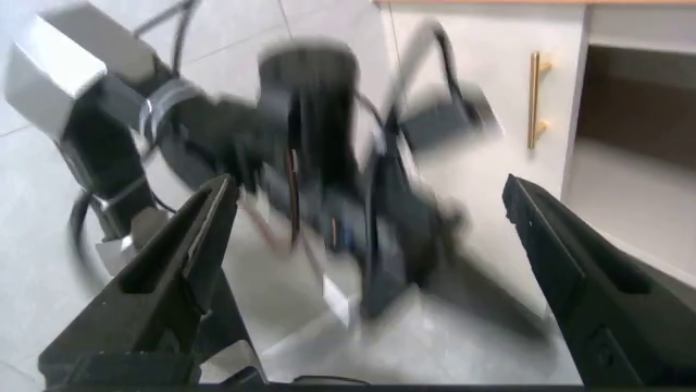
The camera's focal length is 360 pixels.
Could you estimate how far point column 104, row 298 is from the camera? A rough figure will do. Tell me briefly.
Answer: 7 cm or so.
Depth estimate for point column 300, row 325, please. A rough figure will do. Tell me briefly.
Answer: Its depth is about 106 cm.
Is point column 472, row 64 out past 42 cm from the camera?
Answer: yep
I want to know how far point column 584, row 158 is from the camera. A rough figure will do. Tell me briefly.
Answer: The depth is 68 cm.
Find the depth of point column 321, row 19. A rough figure will do. Tell me briefly.
Answer: Somewhere near 68 cm.
Measure how far point column 104, row 298 and point column 472, row 64 are from each other. A rough figure will do. Tell me briefly.
Answer: 61 cm or so.
How much more remote from the camera is point column 51, row 178 than point column 595, row 16? A rough figure will do. Tell me briefly.
Answer: It's 22 cm farther away.
Point column 595, row 16 is how far from point column 321, row 19? A rough figure will do. Tell me briefly.
Answer: I'd say 45 cm.
